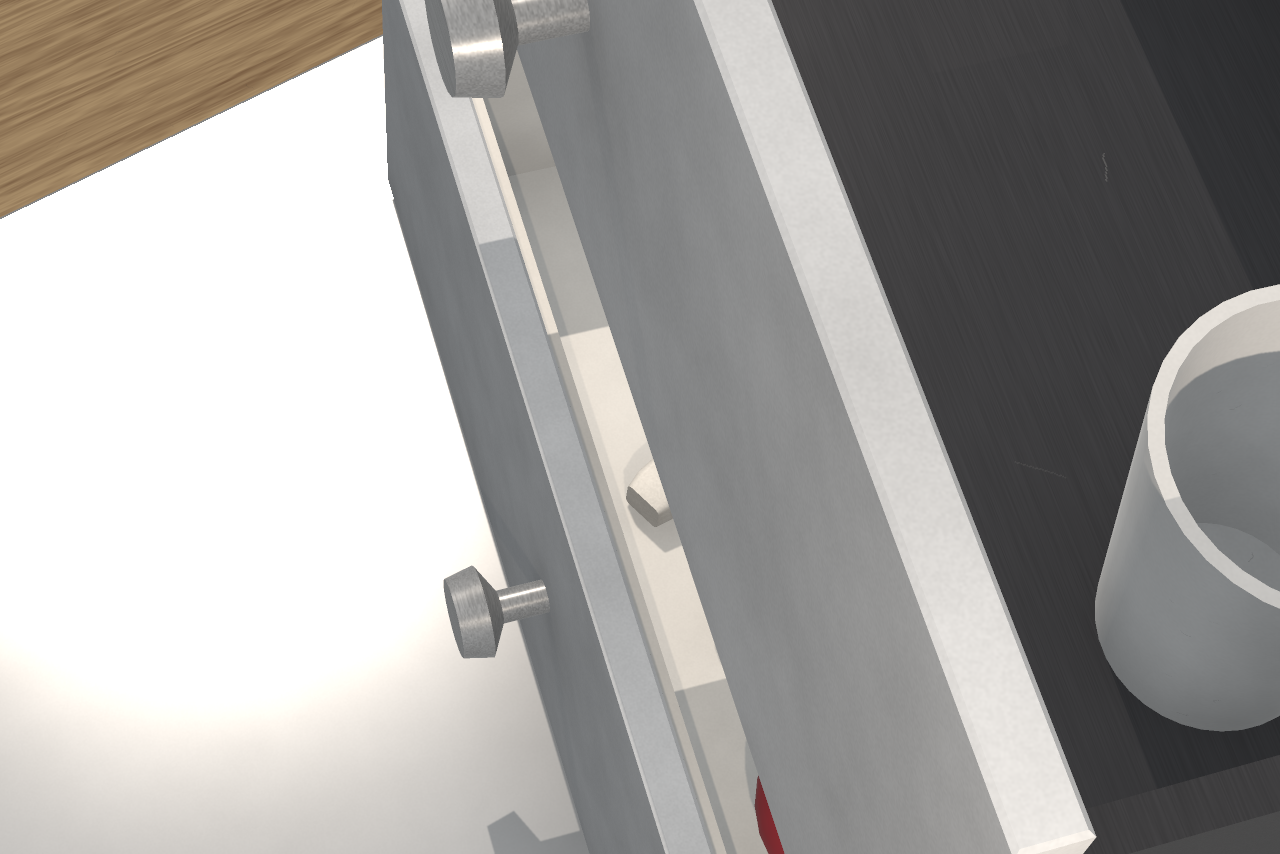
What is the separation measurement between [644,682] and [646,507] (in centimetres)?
16.8

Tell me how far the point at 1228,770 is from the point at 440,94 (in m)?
0.418

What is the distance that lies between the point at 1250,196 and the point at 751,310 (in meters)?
0.188

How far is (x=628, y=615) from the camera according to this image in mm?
662

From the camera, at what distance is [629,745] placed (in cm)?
65.0

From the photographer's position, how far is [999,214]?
53.9 cm

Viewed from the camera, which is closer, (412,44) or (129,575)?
(412,44)

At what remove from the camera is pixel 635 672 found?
0.655m

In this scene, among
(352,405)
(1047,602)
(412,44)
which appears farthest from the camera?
(352,405)

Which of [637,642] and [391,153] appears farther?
[391,153]

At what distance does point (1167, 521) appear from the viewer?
424 mm

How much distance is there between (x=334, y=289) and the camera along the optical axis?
86.5 cm

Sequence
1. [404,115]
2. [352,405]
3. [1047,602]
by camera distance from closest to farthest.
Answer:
[1047,602]
[404,115]
[352,405]

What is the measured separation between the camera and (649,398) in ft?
1.632

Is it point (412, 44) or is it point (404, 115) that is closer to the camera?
point (412, 44)

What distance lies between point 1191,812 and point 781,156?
11.5cm

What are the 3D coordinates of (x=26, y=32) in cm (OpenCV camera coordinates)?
(-47.5, -30.5, 192.6)

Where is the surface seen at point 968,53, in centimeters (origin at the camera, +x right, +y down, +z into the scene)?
(7.4, -8.4, 55.7)

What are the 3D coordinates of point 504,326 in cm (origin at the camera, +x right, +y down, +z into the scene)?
(-3.8, -2.8, 69.8)

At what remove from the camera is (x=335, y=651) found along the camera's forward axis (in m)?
0.806

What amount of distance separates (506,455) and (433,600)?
0.088 m

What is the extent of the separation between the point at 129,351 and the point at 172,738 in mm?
141

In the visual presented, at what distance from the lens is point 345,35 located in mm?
1947
